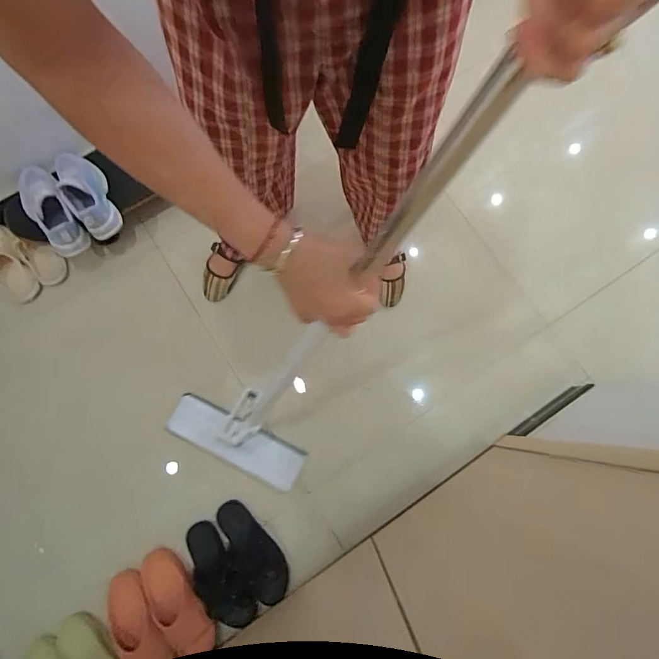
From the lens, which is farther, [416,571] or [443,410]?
[443,410]

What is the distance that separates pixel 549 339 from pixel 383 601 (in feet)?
2.743

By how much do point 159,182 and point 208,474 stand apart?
0.875 meters

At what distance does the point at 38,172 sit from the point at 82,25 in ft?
3.202

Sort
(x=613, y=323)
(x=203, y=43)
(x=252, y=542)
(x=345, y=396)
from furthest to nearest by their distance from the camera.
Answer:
(x=613, y=323) → (x=345, y=396) → (x=252, y=542) → (x=203, y=43)

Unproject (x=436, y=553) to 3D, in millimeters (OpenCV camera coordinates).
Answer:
(219, 459, 848)

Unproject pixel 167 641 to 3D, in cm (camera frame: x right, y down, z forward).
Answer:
(-34.6, 66.5, 88.3)

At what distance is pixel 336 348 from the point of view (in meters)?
1.131

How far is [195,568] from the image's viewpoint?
951mm

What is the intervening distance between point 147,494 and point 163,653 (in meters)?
0.326

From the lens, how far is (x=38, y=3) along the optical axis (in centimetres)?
23.6

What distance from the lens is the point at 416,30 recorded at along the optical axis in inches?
18.80

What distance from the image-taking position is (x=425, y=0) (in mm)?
448

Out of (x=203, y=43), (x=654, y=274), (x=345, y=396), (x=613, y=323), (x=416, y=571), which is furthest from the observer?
(x=654, y=274)

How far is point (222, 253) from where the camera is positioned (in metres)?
1.098

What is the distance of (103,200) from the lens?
1.024 meters

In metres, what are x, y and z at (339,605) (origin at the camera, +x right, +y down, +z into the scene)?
(0.021, 0.562, 0.842)

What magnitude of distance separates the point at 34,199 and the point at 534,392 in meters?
1.376

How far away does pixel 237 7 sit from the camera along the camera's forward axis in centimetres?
40.7

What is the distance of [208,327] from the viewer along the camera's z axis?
114.3cm

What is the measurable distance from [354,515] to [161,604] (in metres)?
0.473

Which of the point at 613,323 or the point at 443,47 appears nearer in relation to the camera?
the point at 443,47

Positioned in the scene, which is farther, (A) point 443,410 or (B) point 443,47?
(A) point 443,410
